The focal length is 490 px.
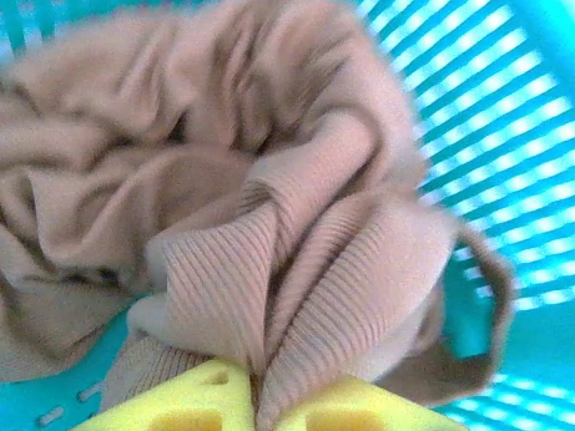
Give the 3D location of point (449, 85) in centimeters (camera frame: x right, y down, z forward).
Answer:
(7.4, -6.0, 22.6)

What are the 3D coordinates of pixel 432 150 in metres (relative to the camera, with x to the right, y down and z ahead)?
(0.071, -0.033, 0.245)

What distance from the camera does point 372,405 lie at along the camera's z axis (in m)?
0.07

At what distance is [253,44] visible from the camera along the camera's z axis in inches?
6.53

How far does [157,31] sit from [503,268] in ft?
0.56

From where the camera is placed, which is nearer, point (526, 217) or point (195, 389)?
point (195, 389)

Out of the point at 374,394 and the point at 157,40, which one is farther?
the point at 157,40

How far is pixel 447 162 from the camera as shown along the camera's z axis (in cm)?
24.2

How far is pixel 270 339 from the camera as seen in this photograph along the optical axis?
0.09m

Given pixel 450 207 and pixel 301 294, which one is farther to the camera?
pixel 450 207

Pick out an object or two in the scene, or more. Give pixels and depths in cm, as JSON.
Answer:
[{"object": "loose strap", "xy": [504, 302], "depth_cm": 21.9}, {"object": "teal basket", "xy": [566, 132], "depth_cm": 20.1}]

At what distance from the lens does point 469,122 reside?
22.7cm

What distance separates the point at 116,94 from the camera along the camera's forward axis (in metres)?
0.16

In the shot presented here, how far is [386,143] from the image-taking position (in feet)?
0.40

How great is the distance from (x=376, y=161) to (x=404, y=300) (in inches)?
1.69

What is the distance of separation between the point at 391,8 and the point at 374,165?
14.0 centimetres

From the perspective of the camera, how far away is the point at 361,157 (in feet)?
0.39

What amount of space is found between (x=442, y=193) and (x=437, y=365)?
0.08 meters
